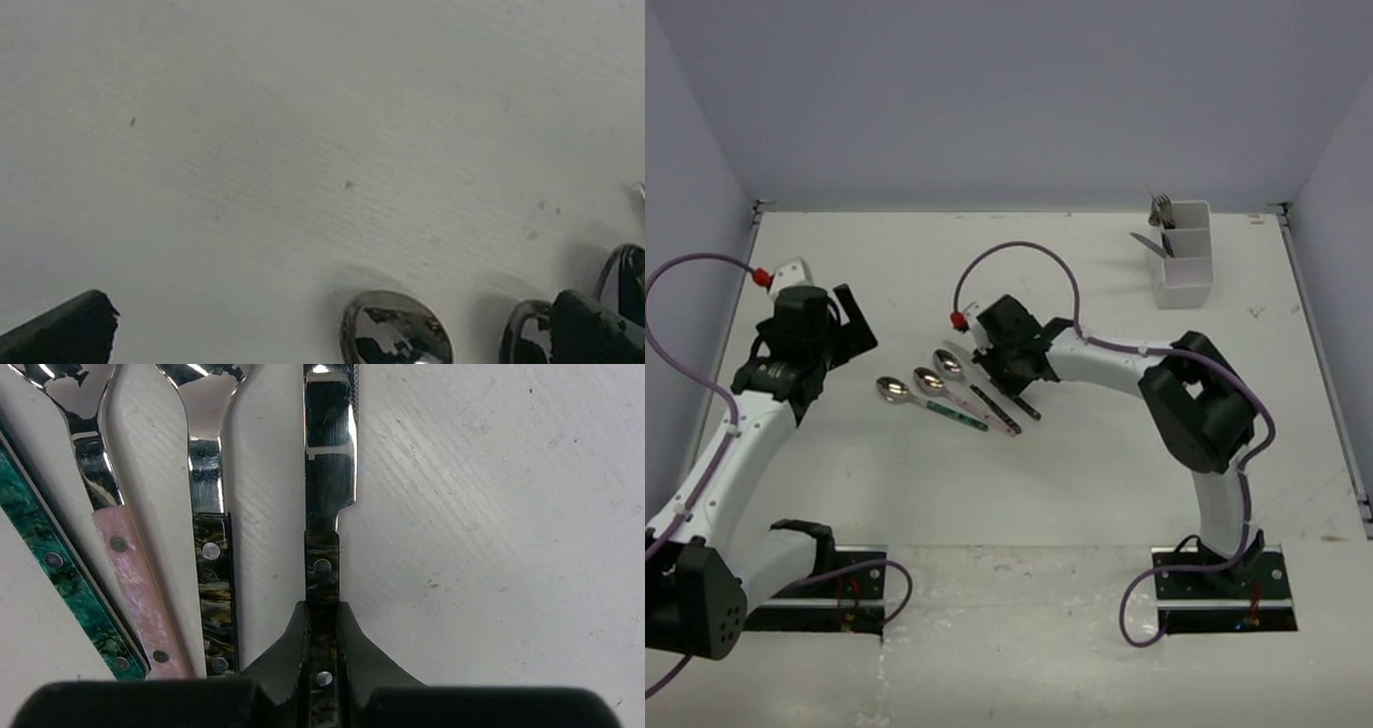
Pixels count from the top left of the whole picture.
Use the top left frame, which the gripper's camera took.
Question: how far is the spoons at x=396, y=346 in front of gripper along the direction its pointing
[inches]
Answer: 2.8 in.

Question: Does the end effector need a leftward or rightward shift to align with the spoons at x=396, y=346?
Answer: Right.

